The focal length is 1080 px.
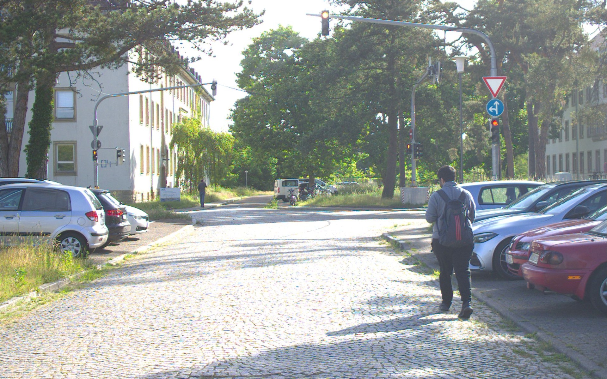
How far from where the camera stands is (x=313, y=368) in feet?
29.0

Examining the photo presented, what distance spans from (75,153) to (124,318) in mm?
62633

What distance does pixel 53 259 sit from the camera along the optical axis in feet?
57.8

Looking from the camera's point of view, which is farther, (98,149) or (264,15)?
(98,149)

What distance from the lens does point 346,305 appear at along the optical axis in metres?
13.0

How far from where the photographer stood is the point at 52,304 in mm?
14234

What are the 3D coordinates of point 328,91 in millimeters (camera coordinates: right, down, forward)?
(1638, -5651, 65475)

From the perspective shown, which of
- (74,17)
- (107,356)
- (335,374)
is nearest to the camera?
(335,374)

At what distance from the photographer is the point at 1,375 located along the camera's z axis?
8.77 m

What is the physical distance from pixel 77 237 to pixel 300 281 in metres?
6.62

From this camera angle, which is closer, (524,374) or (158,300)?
(524,374)

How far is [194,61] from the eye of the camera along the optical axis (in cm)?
3891

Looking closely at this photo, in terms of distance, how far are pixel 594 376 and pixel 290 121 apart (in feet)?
223

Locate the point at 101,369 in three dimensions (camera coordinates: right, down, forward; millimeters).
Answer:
(-1636, 1495, 8852)

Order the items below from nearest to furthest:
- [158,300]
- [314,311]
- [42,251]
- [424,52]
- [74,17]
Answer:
1. [314,311]
2. [158,300]
3. [42,251]
4. [74,17]
5. [424,52]

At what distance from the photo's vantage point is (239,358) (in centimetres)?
918

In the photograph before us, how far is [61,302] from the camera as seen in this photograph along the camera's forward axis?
1439 centimetres

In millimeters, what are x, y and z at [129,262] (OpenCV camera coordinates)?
(-3397, 1513, 21390)

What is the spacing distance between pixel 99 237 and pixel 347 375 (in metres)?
13.3

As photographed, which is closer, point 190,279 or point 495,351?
point 495,351

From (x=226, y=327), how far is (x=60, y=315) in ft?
8.73

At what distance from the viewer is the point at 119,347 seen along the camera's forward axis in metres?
10.00

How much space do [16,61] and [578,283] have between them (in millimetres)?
28002
